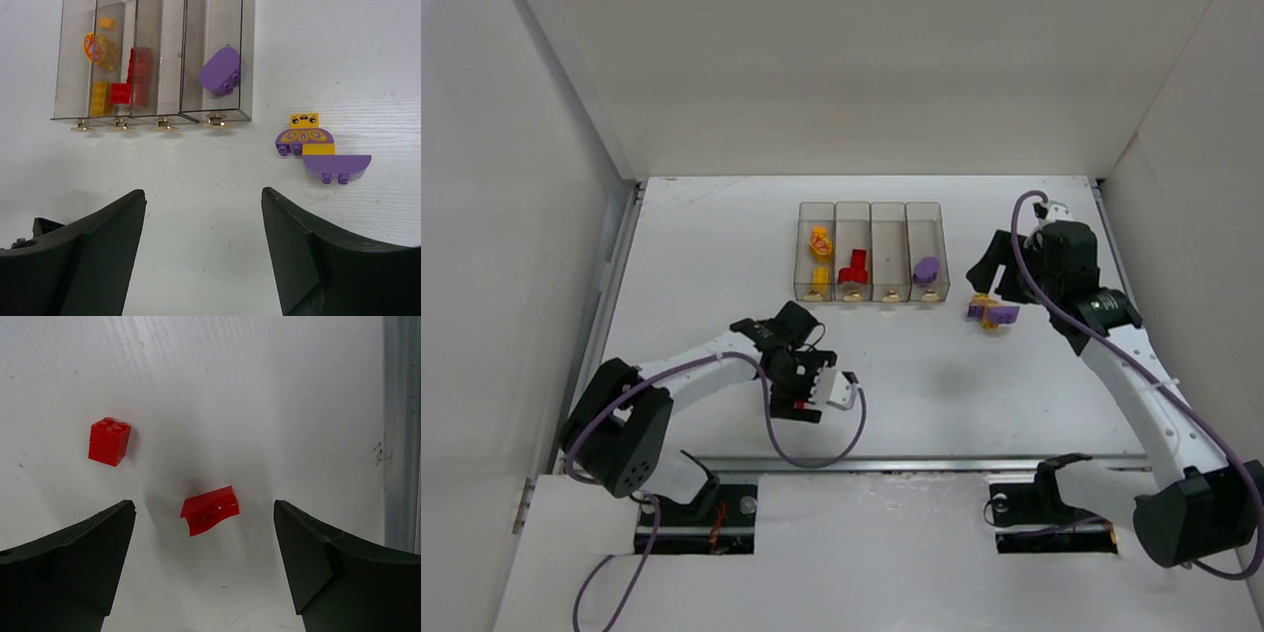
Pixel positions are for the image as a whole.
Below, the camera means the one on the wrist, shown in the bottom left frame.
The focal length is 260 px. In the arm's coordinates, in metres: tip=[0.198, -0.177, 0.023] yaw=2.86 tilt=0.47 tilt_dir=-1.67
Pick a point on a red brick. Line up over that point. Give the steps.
Red brick: at (109, 441)
Going straight down, the gripper lands at: (203, 502)
Offset right in the picture ~ -0.048 m
Offset up in the picture ~ 0.039 m
Picture right, in the arm's axes = (cos(yaw), sin(yaw)) = (cos(2.86), sin(2.86)) = (-0.961, 0.278)
Picture up, in the arm's axes = (-sin(yaw), cos(yaw)) = (-0.278, -0.961)
Move = offset right * picture right + offset up * picture up = -0.048 * (-0.961, 0.278) + 0.039 * (-0.278, -0.961) = (0.035, -0.051) m
Target = tip + move = (0.198, -0.177) + (0.035, -0.051) = (0.233, -0.228) m
Length of the move = sqrt(0.035**2 + (-0.051)**2) = 0.062 m
Lined up to begin with (within 0.02 m)? 0.062 >= 0.02, so no
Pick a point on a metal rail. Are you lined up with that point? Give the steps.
Metal rail: at (401, 434)
Going straight down, the gripper lands at: (203, 502)
Offset right in the picture ~ 0.108 m
Offset up in the picture ~ 0.040 m
Picture right, in the arm's axes = (cos(yaw), sin(yaw)) = (cos(2.86), sin(2.86)) = (-0.961, 0.278)
Picture up, in the arm's axes = (-sin(yaw), cos(yaw)) = (-0.278, -0.961)
Move = offset right * picture right + offset up * picture up = 0.108 * (-0.961, 0.278) + 0.040 * (-0.278, -0.961) = (-0.115, -0.008) m
Target = tip + move = (0.198, -0.177) + (-0.115, -0.008) = (0.083, -0.185) m
Length of the move = sqrt((-0.115)**2 + (-0.008)**2) = 0.115 m
Lined up (within 0.02 m)? 0.115 >= 0.02, so no
